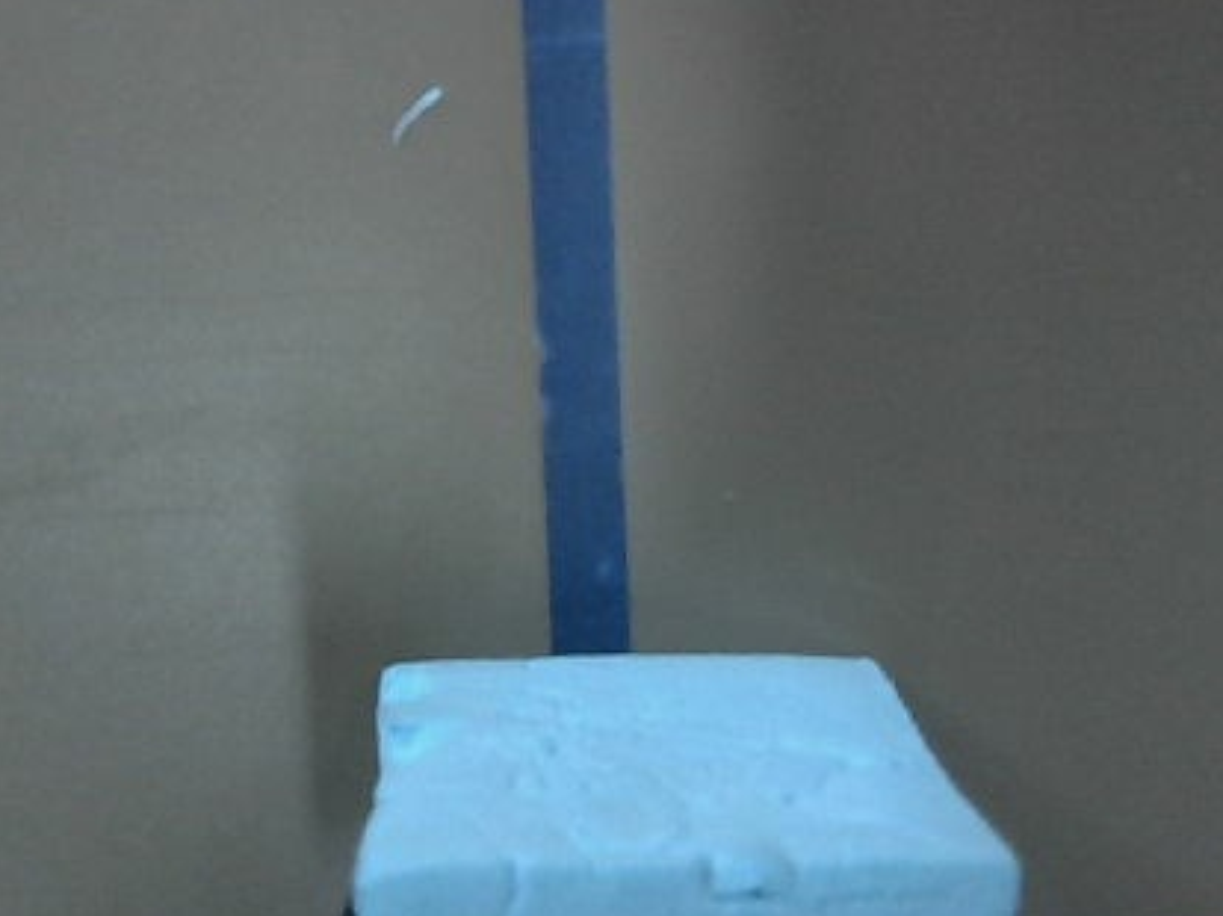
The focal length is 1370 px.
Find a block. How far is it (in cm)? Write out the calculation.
Location: (666, 884)
Endpoints: (355, 887), (1017, 887)
Apparent span = 1017 - 355 = 662 px
Real span ≈ 5.6 cm
Depth = focal length × real span / apparent span = 1370 × 5.6 / 662 = 11.6 cm
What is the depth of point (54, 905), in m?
0.174
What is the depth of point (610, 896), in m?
0.115
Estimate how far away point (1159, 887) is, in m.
0.178
